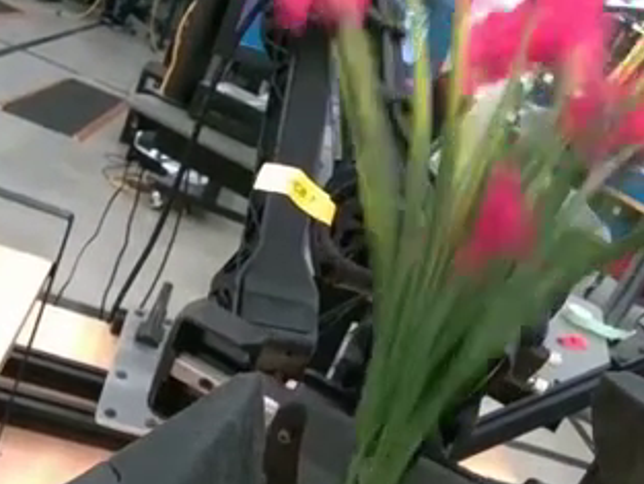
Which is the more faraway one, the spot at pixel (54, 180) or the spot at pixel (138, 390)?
The spot at pixel (54, 180).
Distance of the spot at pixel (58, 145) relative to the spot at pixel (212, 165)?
About 2913 mm.
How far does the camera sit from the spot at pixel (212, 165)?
About 912 mm.
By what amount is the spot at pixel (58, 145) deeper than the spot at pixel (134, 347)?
About 2954 mm.
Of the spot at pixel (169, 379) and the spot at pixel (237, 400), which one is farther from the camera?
The spot at pixel (169, 379).
